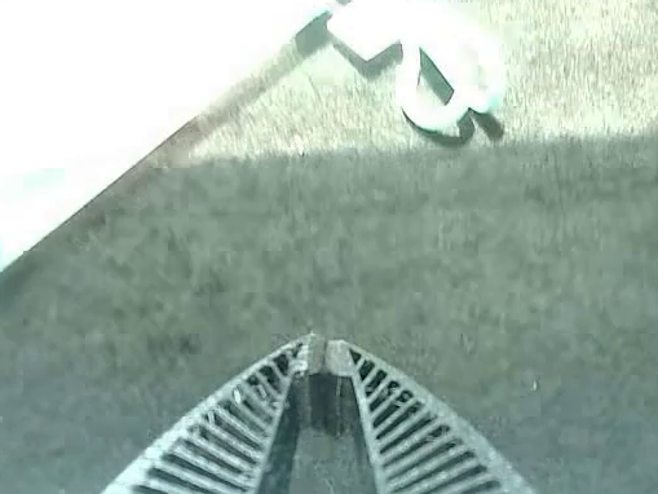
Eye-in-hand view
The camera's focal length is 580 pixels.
depth at the point at (212, 111) ... 23 centimeters
which nearer the point at (69, 429) vs the point at (378, 60) ... the point at (69, 429)
measured depth of the point at (592, 304) ... 17 centimeters
farther one between the point at (299, 243) and the pouch located at (97, 91) ... the pouch located at (97, 91)
